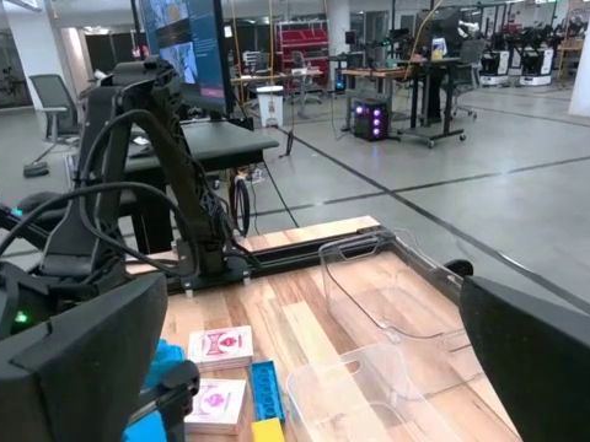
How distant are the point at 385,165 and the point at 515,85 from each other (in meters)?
3.649

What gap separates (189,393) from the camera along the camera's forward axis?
348 millimetres

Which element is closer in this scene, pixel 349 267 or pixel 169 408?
pixel 169 408

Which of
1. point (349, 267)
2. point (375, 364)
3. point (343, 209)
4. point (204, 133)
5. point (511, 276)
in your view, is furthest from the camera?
point (343, 209)

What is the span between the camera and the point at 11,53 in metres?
5.000

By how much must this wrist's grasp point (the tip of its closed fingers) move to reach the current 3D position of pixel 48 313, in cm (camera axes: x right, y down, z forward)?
(-21.9, 6.1, 22.5)

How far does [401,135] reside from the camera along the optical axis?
5.423 m

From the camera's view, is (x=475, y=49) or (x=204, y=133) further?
(x=475, y=49)

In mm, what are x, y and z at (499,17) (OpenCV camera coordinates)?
(3038, -3026, 6068)

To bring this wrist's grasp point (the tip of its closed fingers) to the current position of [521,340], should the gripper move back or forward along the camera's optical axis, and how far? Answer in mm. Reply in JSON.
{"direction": "back", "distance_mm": 23}

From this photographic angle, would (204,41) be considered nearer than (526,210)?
Yes

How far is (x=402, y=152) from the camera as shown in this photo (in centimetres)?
469.2

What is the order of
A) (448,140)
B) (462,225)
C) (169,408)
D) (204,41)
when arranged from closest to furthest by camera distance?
(169,408) < (204,41) < (462,225) < (448,140)

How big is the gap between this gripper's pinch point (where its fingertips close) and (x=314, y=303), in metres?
0.593

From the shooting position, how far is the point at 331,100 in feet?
19.517

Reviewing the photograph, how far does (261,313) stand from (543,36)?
710.2 centimetres

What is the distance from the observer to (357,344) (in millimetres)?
592

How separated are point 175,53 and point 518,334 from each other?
125.0cm

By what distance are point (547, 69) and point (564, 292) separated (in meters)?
5.410

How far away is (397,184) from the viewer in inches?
147.72

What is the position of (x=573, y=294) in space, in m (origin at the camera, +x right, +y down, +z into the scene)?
(1.456, 0.383, 2.148)

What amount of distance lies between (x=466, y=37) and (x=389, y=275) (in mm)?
4860

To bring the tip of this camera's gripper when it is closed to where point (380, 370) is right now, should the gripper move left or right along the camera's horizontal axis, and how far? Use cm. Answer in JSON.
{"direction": "right", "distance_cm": 9.9}

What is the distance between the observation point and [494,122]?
5.599 metres

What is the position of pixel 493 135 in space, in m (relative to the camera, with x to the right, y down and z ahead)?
(2.502, -1.079, 5.161)

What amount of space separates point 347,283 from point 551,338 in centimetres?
66.9

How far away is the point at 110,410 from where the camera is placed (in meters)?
0.078
